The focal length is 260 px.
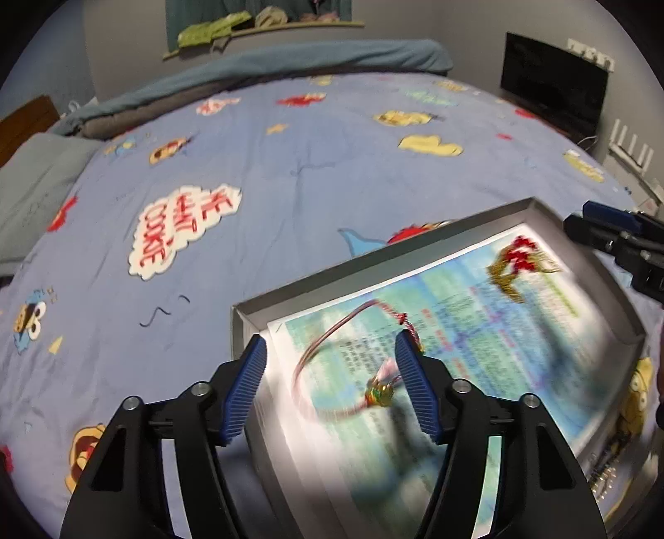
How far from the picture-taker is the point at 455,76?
1.450 meters

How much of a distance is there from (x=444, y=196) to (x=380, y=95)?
472mm

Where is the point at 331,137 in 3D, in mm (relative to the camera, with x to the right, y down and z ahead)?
(-1, -216, 363)

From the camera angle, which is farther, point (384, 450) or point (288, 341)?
point (288, 341)

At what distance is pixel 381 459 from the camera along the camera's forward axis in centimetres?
11.4

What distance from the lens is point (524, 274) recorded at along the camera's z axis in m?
0.179

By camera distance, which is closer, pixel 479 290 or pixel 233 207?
pixel 479 290

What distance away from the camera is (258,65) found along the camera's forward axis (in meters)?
0.706

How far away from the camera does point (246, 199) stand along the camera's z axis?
0.274 m

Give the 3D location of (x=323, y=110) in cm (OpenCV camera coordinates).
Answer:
(-1.9, -34.9, 46.4)

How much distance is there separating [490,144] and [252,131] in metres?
0.443

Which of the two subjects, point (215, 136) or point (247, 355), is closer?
point (247, 355)

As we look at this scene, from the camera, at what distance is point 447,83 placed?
27.53 inches

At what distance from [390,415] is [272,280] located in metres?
0.134

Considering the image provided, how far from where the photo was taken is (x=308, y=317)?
175 millimetres

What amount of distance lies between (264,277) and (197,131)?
1.626ft

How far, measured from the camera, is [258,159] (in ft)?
1.095
